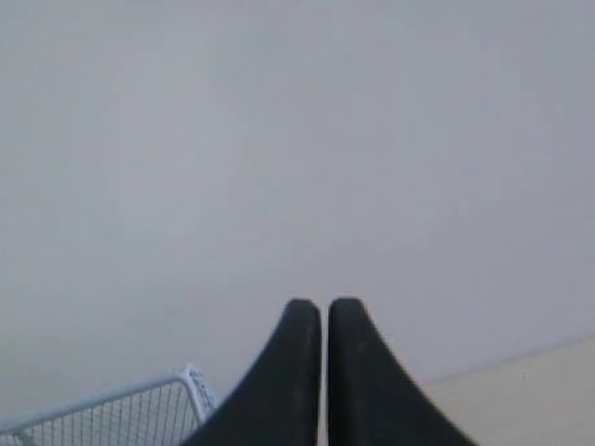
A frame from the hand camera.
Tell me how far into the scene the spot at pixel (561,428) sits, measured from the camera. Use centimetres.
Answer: Approximately 56.6 centimetres.
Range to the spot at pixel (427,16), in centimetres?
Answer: About 60.8 centimetres from the camera.
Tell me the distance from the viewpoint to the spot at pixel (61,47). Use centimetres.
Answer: 63.0 centimetres.
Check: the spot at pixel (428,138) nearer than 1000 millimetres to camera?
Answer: Yes.
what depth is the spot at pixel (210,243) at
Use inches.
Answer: I'd say 26.6 inches.
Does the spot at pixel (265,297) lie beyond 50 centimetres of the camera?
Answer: Yes.
